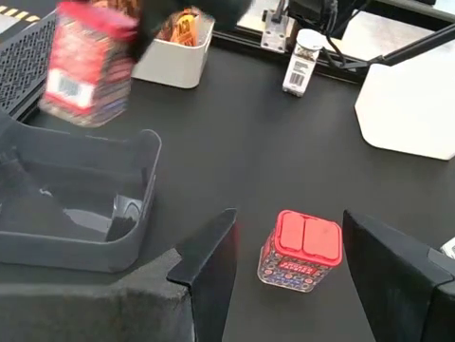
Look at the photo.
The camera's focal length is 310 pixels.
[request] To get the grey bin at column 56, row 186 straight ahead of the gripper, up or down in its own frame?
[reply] down
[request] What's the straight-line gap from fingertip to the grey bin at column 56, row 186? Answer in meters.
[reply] roughly 0.351 meters
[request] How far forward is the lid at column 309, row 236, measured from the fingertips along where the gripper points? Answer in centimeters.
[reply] roughly 15.9 centimeters
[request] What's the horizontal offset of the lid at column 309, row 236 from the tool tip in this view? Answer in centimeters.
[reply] 3.4 centimeters to the right
